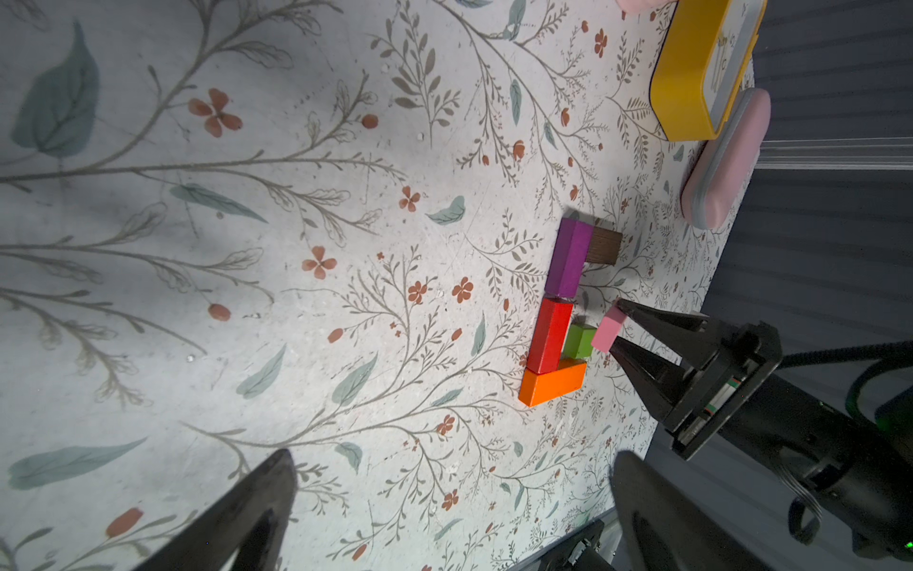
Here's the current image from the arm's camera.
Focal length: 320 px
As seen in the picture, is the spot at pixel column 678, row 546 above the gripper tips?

No

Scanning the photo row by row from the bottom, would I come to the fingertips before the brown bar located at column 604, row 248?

Yes

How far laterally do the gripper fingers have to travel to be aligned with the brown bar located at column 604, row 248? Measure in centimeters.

13.3 centimetres to the right

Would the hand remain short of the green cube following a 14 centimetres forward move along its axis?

Yes

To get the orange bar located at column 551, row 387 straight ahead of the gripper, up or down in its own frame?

Down

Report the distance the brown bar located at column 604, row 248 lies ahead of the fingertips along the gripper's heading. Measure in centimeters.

About 20.6 centimetres

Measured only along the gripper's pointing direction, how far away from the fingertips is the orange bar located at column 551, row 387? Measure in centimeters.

About 15.5 centimetres

